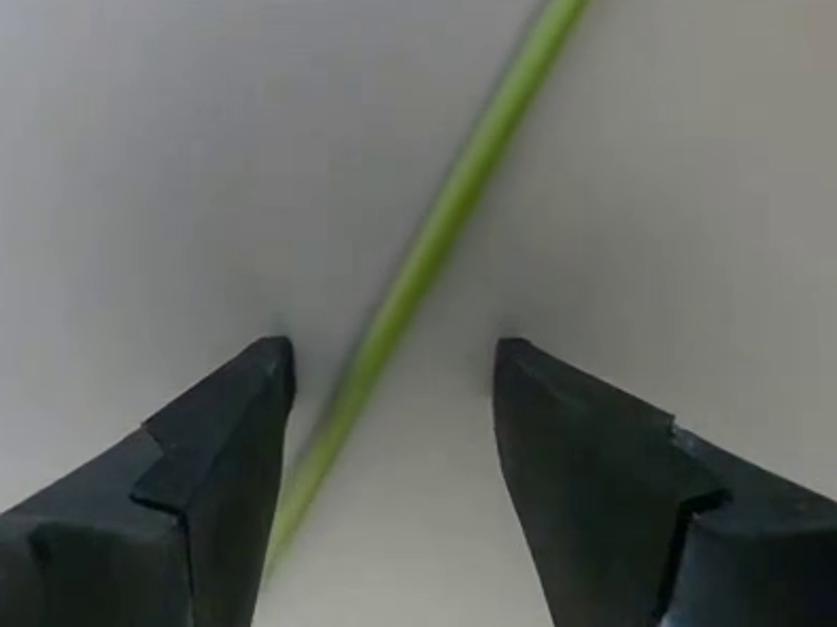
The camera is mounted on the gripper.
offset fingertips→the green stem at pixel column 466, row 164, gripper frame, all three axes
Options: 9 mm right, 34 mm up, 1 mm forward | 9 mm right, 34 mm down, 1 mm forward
9 mm right, 34 mm up, 1 mm forward
